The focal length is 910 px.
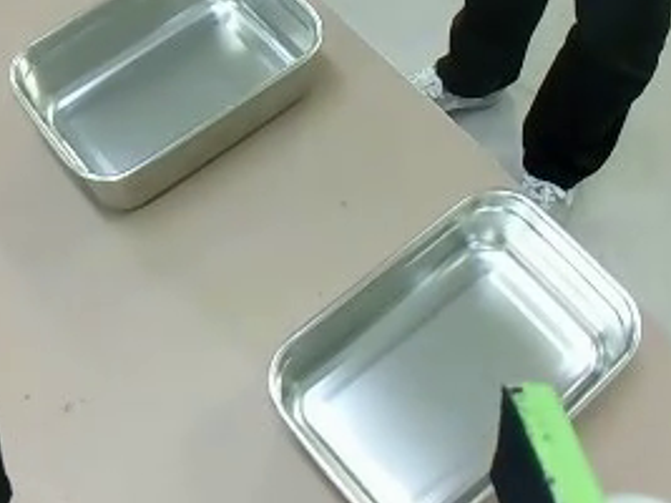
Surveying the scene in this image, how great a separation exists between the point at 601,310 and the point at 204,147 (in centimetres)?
25.7

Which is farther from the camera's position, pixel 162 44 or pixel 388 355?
pixel 162 44

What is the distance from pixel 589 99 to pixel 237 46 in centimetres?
84.3

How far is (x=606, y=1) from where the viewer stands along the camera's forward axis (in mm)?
1126

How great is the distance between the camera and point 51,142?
1.741ft

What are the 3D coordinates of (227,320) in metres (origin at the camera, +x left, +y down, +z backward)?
(0.063, 0.041, -0.533)

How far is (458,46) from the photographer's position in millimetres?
1543

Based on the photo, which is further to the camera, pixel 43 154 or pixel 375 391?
pixel 43 154

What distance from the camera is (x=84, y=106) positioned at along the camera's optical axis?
595mm

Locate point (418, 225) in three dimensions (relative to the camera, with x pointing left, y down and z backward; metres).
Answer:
(-0.052, -0.016, -0.561)

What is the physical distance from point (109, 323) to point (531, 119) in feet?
3.547

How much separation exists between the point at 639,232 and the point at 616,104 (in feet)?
1.087

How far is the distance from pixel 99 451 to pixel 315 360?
133 millimetres

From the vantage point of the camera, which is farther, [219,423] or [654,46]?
[654,46]

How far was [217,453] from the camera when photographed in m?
0.499

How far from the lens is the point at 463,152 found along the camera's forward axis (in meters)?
0.584

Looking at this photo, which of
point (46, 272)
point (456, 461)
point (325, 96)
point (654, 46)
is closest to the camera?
point (456, 461)

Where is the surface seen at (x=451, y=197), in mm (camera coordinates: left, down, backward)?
(-73, -33, -569)

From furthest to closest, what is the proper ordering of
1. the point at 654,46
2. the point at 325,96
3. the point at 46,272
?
the point at 654,46
the point at 325,96
the point at 46,272

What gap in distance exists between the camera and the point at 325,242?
0.556m

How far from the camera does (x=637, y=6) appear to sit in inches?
43.78

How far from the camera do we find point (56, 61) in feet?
1.881

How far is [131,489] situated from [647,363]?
1.017ft
